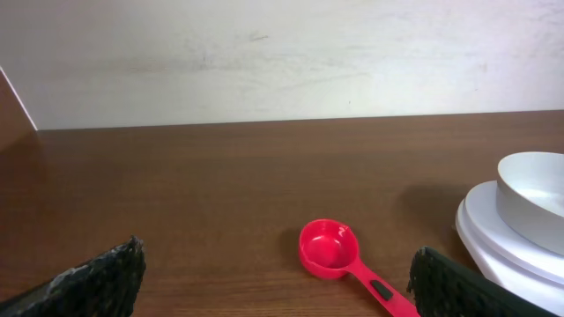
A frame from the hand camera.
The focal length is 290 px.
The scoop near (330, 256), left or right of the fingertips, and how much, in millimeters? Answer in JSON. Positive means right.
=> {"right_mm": 51}
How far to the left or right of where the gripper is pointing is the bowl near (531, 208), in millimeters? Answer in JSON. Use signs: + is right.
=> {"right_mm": 212}
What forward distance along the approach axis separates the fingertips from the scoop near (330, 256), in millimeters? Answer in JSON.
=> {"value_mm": 154}
